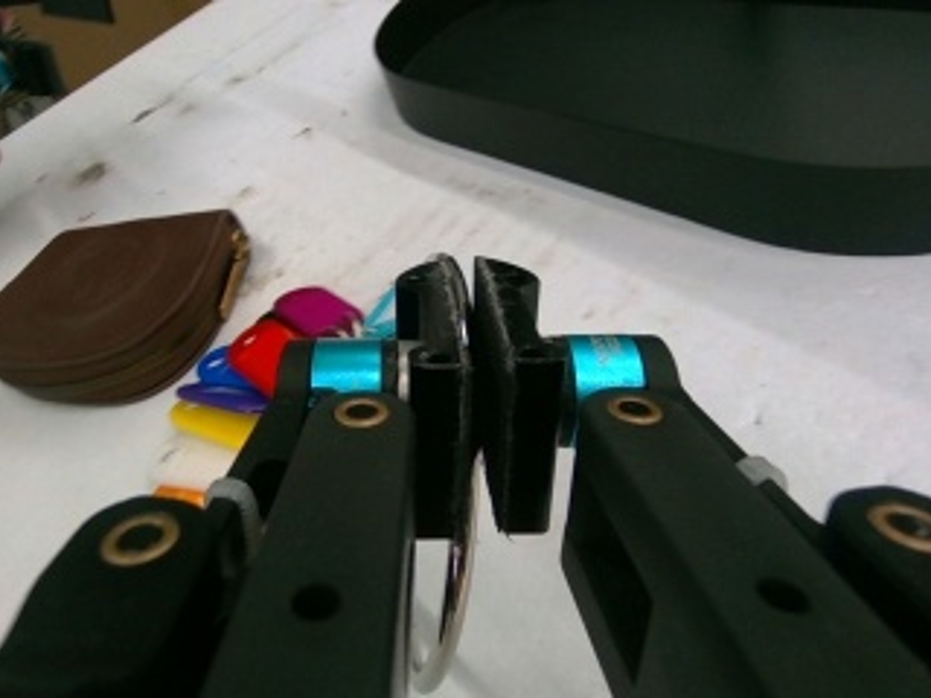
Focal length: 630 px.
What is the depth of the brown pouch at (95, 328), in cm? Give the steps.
Physical size ~ 10.0 cm
Edges: (30, 394), (215, 209)
Size in the image = sqrt((215 - 30)**2 + (394 - 209)**2) = 262 px
Distance = focal length * physical size / size in the image = 630 * 10.0 / 262 = 24.0 cm
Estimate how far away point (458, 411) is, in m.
0.086
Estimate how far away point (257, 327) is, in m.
0.208
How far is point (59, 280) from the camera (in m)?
0.258
